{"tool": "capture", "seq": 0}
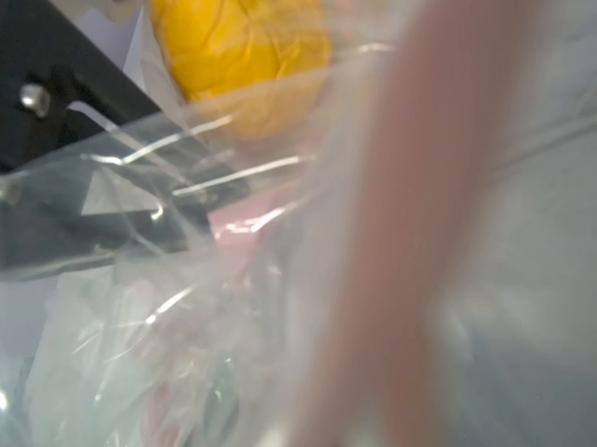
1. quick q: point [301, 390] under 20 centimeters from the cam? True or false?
true
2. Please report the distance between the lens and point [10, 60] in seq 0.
Around 6.7 centimeters.
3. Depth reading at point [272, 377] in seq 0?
Close to 14.8 centimeters.
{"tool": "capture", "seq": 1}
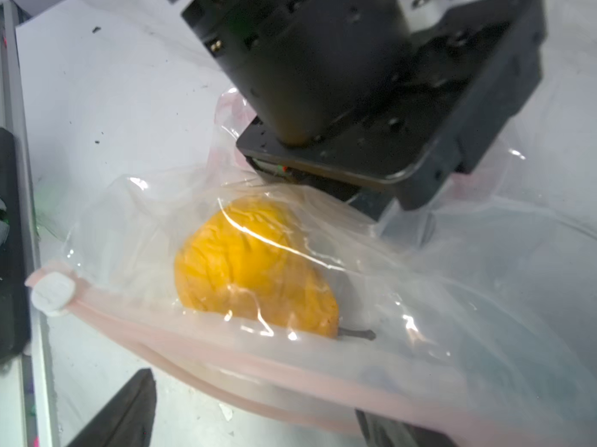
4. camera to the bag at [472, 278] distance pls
It's roughly 17.8 centimeters from the lens.
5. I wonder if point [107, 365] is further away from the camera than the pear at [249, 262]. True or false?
true
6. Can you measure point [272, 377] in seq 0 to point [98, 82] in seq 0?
Roughly 14.3 centimeters.
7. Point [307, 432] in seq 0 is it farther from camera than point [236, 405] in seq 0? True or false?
false
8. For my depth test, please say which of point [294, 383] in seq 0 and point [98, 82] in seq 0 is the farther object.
Point [294, 383] in seq 0 is farther.
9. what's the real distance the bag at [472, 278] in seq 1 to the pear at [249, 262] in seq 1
Roughly 13.1 centimeters in a straight line.
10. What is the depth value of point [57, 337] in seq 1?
Approximately 17.5 centimeters.
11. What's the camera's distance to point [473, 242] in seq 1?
Point [473, 242] in seq 1 sits about 18.5 centimeters away.
